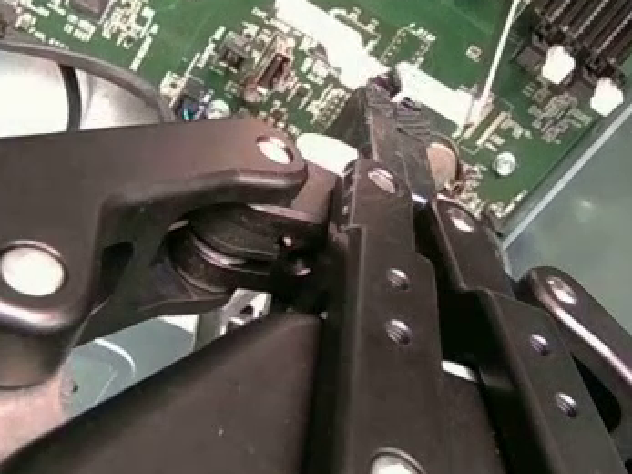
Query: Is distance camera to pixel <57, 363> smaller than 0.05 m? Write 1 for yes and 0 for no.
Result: 0
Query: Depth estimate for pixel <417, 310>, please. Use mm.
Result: 92 mm.
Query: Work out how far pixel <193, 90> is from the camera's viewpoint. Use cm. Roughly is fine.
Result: 23 cm.
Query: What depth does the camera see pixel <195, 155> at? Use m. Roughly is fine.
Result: 0.10 m.
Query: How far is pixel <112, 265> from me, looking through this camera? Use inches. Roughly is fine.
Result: 4 in.
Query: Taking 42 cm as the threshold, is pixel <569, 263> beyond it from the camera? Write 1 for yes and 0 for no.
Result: 0
